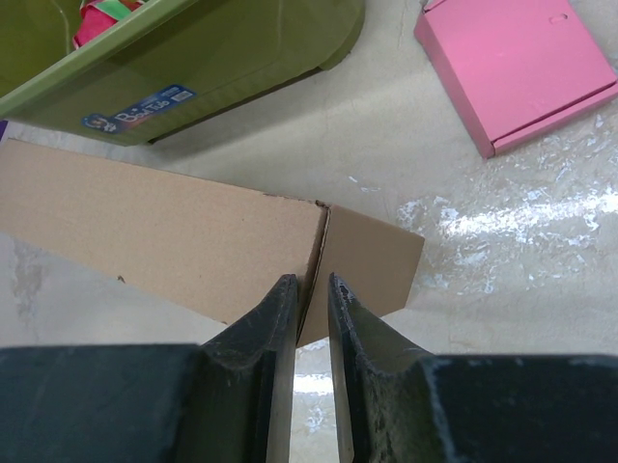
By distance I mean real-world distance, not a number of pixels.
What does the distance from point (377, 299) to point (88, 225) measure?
0.173 meters

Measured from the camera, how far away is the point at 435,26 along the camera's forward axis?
286mm

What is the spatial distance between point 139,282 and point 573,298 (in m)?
0.274

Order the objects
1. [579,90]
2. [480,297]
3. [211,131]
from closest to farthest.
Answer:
[579,90] → [480,297] → [211,131]

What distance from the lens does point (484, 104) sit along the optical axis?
0.880 ft

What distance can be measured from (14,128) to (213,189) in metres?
0.644

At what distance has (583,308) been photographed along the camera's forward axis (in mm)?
256

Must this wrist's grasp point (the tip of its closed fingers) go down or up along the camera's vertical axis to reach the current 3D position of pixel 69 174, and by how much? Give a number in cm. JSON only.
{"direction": "up", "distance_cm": 5.5}

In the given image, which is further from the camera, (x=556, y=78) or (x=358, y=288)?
(x=556, y=78)

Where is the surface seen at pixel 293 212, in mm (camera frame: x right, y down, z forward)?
(-9, -10, 151)

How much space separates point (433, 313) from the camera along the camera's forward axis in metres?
0.300

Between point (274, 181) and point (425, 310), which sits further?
point (274, 181)

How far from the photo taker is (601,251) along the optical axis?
0.254 meters

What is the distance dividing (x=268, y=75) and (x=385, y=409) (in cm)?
33.3

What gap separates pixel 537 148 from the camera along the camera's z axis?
274 mm

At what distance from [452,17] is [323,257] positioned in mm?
237

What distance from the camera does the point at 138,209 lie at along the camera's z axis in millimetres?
190

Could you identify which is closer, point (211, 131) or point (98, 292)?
point (211, 131)

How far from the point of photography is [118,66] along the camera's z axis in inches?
10.87

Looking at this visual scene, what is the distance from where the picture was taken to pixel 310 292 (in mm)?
150

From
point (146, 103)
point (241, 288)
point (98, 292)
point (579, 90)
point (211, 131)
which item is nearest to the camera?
point (241, 288)

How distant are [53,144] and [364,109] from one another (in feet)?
1.593

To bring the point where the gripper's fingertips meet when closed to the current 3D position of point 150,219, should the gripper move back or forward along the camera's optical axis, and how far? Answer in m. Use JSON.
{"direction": "forward", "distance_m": 0.037}

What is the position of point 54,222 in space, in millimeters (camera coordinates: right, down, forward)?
(-154, -9, 221)

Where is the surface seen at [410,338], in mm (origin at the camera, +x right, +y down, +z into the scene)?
(76, 81, 306)

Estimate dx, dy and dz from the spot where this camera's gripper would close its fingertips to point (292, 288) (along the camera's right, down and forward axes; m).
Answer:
(-0.007, -0.001, -0.023)

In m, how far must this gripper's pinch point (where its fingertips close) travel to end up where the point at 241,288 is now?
0.032
